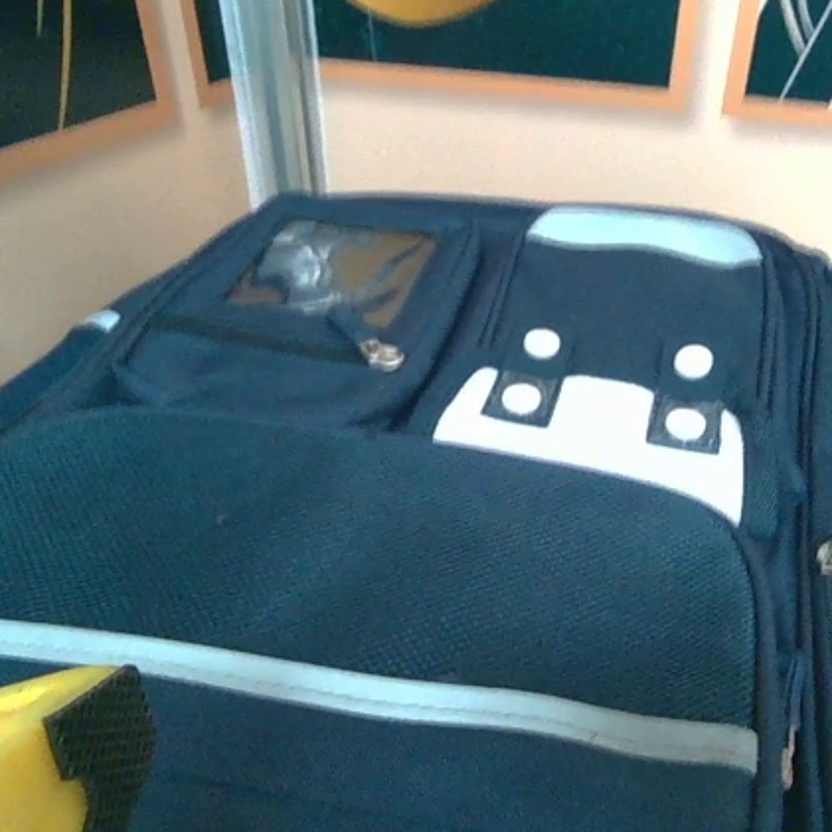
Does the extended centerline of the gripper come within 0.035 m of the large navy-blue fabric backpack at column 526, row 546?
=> No
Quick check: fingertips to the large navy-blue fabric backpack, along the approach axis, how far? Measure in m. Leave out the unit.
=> 0.104
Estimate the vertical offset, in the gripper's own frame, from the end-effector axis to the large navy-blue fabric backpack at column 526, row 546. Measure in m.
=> down 0.051
